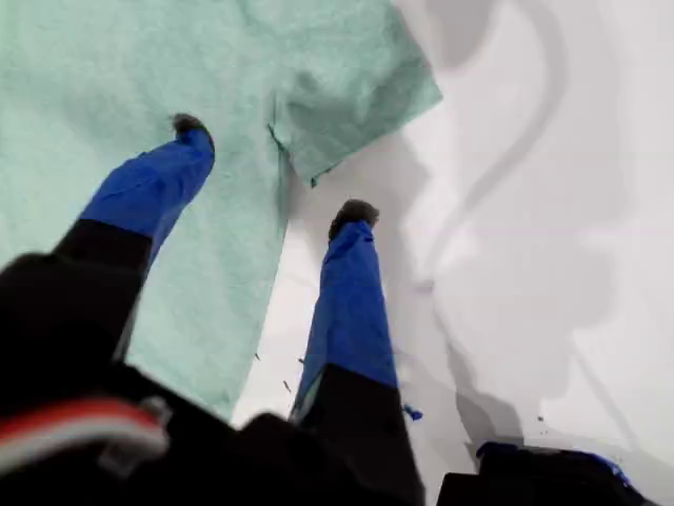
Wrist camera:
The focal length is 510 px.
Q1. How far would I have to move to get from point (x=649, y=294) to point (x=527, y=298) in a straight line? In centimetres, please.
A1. Looks like 5.5 centimetres.

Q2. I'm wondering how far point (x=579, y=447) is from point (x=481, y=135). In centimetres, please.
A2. Looks like 17.5 centimetres.

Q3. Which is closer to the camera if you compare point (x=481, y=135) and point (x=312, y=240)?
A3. Point (x=481, y=135) is in front.

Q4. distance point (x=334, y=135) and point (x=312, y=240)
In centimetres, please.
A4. approx 6.4 centimetres

